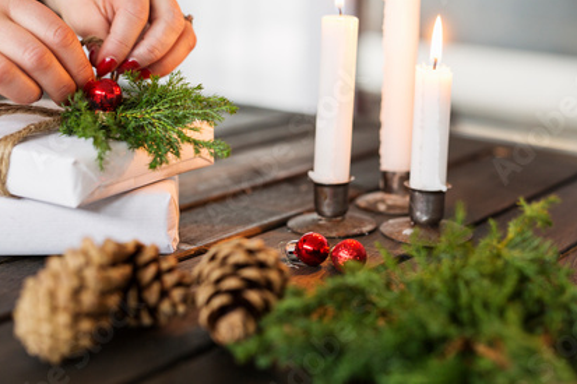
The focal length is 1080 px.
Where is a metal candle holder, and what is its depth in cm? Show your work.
Position in the image: (421, 219)
Endpoints: (387, 236), (443, 208)
Size in pixels = √((443 - 387)² + (236 - 208)²) = 63 px
True size ≈ 4.0 cm
Distance from the camera = focal length × true size / size in pixels = 1080 × 4.0 / 63 = 68.6 cm
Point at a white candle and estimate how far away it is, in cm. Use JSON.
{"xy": [398, 64], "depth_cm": 73.3}
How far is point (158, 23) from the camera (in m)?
0.721
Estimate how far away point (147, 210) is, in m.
0.636
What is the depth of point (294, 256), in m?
0.640
